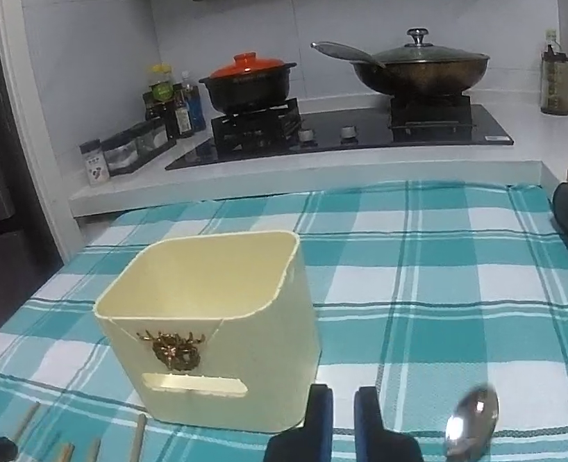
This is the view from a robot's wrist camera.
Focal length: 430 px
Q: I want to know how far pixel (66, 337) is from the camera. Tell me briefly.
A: Roughly 51.4 centimetres from the viewpoint.
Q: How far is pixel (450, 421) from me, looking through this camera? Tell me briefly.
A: 28.3 centimetres from the camera.
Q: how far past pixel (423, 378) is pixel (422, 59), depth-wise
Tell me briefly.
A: About 44.9 centimetres.
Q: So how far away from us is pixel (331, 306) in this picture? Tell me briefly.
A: Roughly 47.1 centimetres.
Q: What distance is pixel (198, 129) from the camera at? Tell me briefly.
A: Pixel (198, 129) sits about 133.7 centimetres away.
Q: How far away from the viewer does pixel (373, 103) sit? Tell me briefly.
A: Its depth is about 122.3 centimetres.
